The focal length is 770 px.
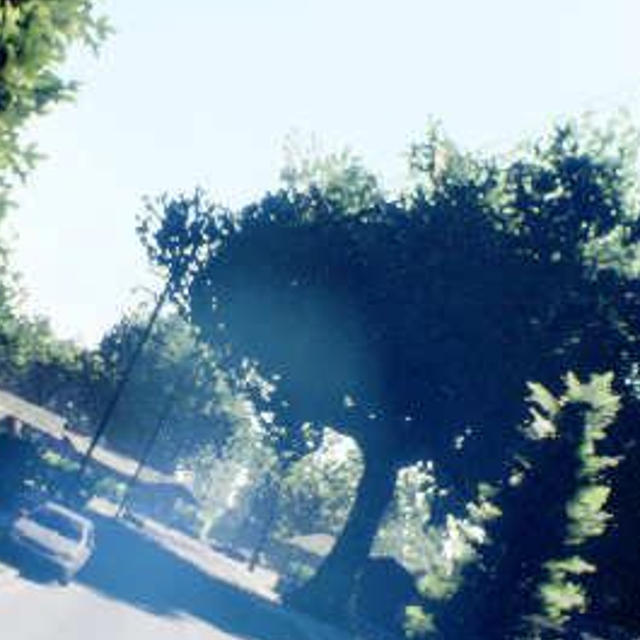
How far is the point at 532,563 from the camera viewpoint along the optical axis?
1071 inches

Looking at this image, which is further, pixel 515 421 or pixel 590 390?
pixel 515 421

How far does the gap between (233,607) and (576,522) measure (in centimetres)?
1453

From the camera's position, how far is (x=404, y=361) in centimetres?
4880

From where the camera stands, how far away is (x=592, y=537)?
180ft

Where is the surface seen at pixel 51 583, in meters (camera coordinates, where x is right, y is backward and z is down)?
(-6.58, -17.61, 6.49)

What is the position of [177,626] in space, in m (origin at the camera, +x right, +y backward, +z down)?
(-3.90, -20.01, 8.45)

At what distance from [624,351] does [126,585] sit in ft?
161

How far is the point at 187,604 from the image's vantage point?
25929 millimetres

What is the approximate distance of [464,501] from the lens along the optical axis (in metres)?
61.9

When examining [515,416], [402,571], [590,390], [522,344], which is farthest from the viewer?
[402,571]

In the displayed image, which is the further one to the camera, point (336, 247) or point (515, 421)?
point (336, 247)

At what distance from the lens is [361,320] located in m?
50.2

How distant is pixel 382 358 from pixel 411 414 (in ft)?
14.8

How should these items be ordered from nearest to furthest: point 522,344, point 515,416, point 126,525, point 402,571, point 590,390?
point 590,390, point 522,344, point 515,416, point 126,525, point 402,571

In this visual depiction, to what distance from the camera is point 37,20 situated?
1741 cm

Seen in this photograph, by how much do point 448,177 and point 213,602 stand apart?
36.4 m

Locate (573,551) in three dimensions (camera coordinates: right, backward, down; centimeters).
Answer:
(1802, -5811, 1716)

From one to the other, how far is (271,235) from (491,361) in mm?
15293

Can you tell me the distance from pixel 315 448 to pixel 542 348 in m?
16.4

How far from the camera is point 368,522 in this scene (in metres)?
56.0

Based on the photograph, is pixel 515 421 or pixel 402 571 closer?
pixel 515 421

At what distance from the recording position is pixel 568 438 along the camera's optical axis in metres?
30.0
